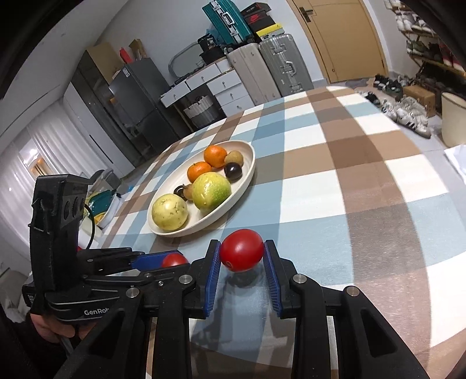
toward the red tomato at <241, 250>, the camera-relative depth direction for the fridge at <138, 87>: closer
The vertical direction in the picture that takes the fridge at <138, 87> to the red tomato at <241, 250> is down.
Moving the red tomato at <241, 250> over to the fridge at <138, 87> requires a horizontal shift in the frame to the left.
